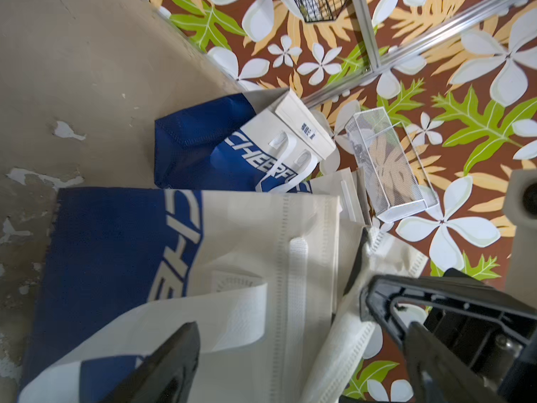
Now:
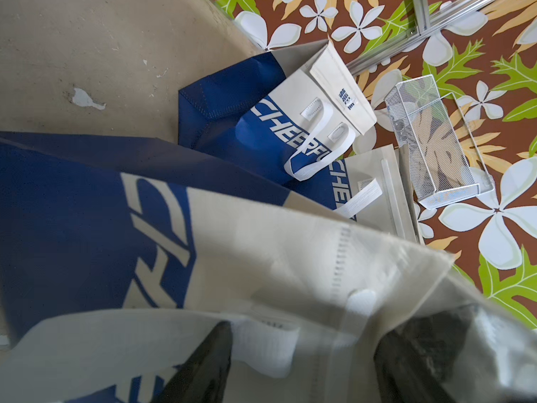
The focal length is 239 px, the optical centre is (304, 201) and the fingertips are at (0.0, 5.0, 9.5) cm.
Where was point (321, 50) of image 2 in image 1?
[284, 95]
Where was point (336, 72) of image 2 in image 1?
[297, 110]
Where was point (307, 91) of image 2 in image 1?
[273, 125]
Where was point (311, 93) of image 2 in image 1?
[277, 127]
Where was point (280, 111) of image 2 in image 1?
[250, 142]
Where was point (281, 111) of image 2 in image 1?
[252, 141]
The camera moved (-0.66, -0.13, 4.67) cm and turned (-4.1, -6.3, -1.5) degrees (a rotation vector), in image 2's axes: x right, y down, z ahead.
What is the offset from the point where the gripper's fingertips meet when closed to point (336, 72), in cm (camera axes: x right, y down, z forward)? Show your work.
Match in image 1: (297, 110)
Lens distortion: small
With the camera's turn undone = (297, 110) rotated by (4.1, 6.3, 1.5) degrees = (326, 90)
Parallax in y = 90 - 72 = 18 px
Pixels from centre = 90 - 201 = -111 px
Depth = (focal length × move down - pixels from centre × move ahead) / parallax = (239 × (-0.13) - (-111) × 4.67) / 18 = (-31.07 - (-518.37)) / 18 = 487.3 / 18 = 27.1 cm
Right of the camera ≈ 3.6 cm
Down from the camera ≈ -13.7 cm
Offset = (right, down, depth) - fingertips = (3.6, -13.7, 27.1) - (0.0, 5.0, 9.5) = (3.6, -18.7, 17.6) cm
Would closing now pinch that exact spot? no
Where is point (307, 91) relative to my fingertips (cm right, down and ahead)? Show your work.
Match in image 1: (273, 125)
Lens distortion: small, but non-square pixels can throw off triangulation
Estimated depth ≈ 27.8 cm
Right of the camera ≈ 0.3 cm
Down from the camera ≈ -11.9 cm
Offset = (right, down, depth) - fingertips = (0.3, -11.9, 27.8) - (0.0, 5.0, 9.5) = (0.3, -16.9, 18.3) cm
Would closing now pinch that exact spot? no
